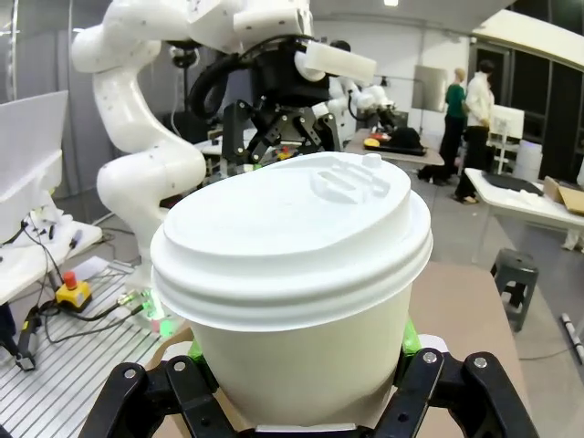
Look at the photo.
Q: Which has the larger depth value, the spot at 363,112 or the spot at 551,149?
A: the spot at 551,149
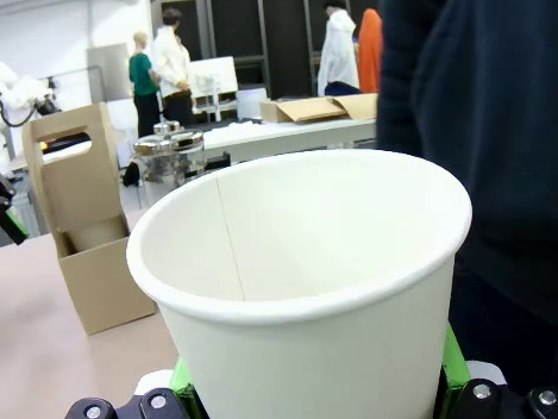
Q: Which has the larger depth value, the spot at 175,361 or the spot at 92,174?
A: the spot at 92,174
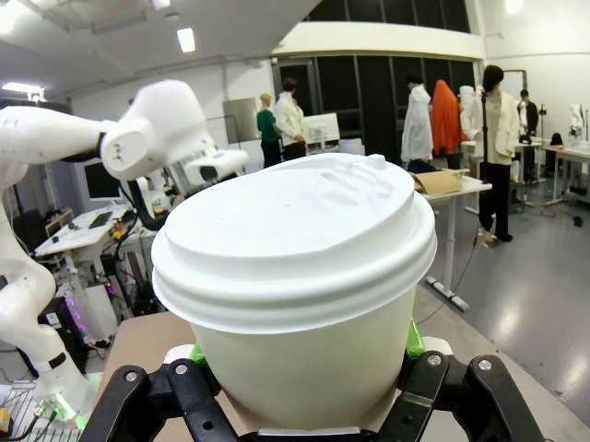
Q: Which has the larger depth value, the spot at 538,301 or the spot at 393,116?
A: the spot at 393,116
